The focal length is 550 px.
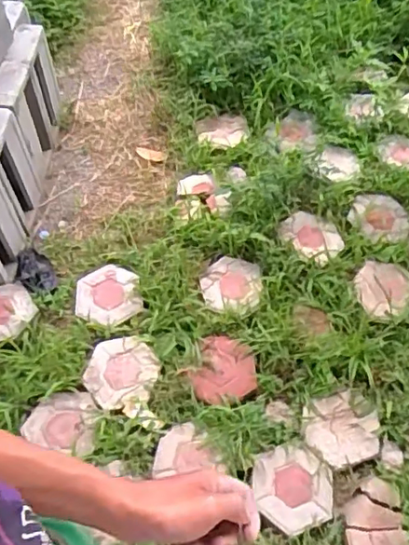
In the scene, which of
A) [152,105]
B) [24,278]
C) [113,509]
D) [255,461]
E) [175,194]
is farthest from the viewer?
[152,105]

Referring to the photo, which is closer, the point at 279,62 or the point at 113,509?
the point at 113,509

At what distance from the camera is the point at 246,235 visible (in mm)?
1680

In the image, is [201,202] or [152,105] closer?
[201,202]

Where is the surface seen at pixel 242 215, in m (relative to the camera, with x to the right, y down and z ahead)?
(0.119, -0.179, 1.723)

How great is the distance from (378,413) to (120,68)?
1598mm

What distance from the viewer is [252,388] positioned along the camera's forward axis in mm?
1528

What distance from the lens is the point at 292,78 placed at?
75.96 inches

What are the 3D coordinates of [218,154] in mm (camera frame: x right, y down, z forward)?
(48, -410, 1887)

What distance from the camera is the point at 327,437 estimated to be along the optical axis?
1478 mm

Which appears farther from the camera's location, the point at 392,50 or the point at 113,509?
the point at 392,50

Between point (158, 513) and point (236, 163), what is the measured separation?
1512 millimetres

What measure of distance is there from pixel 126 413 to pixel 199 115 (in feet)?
3.593

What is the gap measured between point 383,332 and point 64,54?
158.3 centimetres

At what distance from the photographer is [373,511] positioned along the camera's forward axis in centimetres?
139.3

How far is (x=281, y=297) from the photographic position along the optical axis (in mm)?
1625

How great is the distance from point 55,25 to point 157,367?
151.6 centimetres

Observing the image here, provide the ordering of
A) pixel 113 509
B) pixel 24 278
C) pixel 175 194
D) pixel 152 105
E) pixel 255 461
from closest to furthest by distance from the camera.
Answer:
pixel 113 509 → pixel 255 461 → pixel 24 278 → pixel 175 194 → pixel 152 105

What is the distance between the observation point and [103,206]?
187.9cm

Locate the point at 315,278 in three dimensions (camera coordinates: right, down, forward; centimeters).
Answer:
(32.7, 1.4, 164.1)

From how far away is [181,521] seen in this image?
1.561 ft

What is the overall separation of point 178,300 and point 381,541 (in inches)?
30.56

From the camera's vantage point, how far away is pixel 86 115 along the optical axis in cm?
202.9
